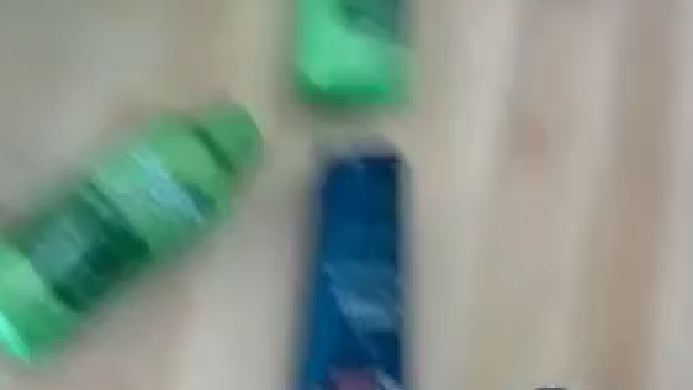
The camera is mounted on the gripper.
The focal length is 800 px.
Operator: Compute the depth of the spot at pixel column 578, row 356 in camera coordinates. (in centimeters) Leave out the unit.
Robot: 33.3
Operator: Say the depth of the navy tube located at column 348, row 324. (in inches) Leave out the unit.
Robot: 10.1
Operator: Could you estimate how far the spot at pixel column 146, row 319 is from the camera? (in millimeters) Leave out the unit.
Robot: 271
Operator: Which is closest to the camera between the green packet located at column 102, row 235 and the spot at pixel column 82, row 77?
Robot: green packet located at column 102, row 235
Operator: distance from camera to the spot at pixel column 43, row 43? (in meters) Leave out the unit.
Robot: 0.284
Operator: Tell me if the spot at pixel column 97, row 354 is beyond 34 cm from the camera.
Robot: no
